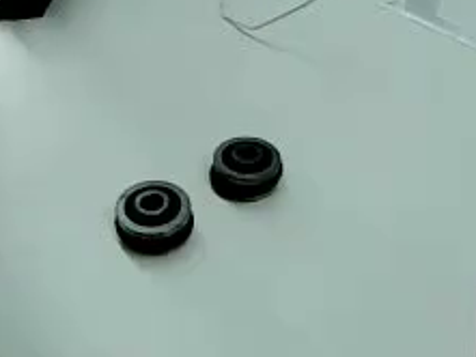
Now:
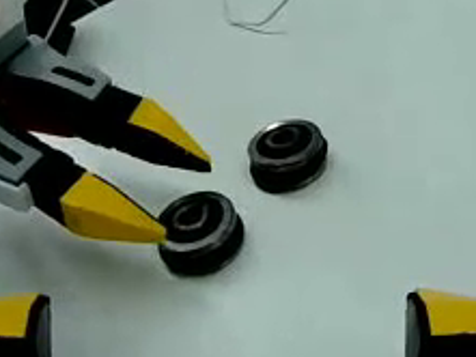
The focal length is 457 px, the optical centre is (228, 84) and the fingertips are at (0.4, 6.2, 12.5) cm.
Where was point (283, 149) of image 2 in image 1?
[245, 165]
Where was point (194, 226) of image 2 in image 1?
[153, 213]
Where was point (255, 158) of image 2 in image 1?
[217, 164]
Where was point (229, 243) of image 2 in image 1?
[179, 235]
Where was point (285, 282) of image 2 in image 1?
[223, 284]
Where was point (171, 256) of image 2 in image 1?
[125, 234]
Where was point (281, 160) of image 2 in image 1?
[240, 174]
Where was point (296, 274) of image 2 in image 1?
[233, 279]
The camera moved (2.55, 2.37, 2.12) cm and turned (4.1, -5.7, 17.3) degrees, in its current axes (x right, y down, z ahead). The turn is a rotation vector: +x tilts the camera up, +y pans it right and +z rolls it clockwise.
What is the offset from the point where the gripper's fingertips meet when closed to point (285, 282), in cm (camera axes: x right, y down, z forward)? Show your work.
Match in image 1: (223, 284)
Lens distortion: large, but it mostly cancels out here
With the camera's turn undone = (223, 284) rotated by (-4.1, 5.7, -17.3) degrees = (336, 311)
Shift in x = 336 − 285 = 51 px
Pixels from centre = 336 − 228 = 108 px
Depth = (focal length × move right − pixels from centre × move ahead) ÷ shift = (457 × 2.55 − 108 × 2.12) ÷ 51 = (1165.35 − 228.96) ÷ 51 = 936.39 ÷ 51 = 18.4 cm
Right of the camera ≈ 2.5 cm
Down from the camera ≈ 8.7 cm
Offset = (right, down, depth) − fingertips = (2.5, 8.7, 18.4) − (0.4, 6.2, 12.5) = (2.1, 2.5, 5.9) cm
Is that point where the fingertips would close? no
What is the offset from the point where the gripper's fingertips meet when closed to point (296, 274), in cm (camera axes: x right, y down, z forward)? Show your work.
Match in image 1: (233, 279)
Lens distortion: large, but it mostly cancels out here
With the camera's turn undone = (233, 279) rotated by (-4.1, 5.7, -17.3) degrees = (345, 303)
Shift in x = 345 − 296 = 49 px
Pixels from centre = 345 − 228 = 117 px
Depth = (focal length × move right − pixels from centre × move ahead) ÷ shift = (457 × 2.55 − 117 × 2.12) ÷ 49 = (1165.35 − 248.04) ÷ 49 = 917.31 ÷ 49 = 18.7 cm
Right of the camera ≈ 3.0 cm
Down from the camera ≈ 8.4 cm
Offset = (right, down, depth) − fingertips = (3.0, 8.4, 18.7) − (0.4, 6.2, 12.5) = (2.6, 2.2, 6.2) cm
Is that point where the fingertips would close? no
